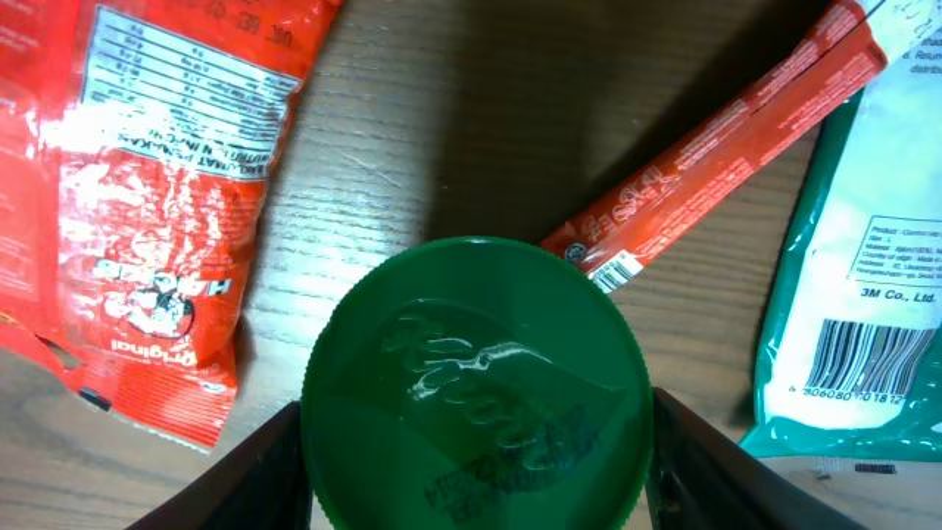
* **the pale green packet forward offset from the fingertips along the gripper's axis:** 6.6 cm.
* **finger-to-green lid gap:** 2.6 cm.
* **gripper aim correction toward the red snack bag at x=633, y=223:** Right 5.1 cm, up 2.1 cm.
* **the pale green packet lateral position vs fingertips:** Right 13.5 cm.
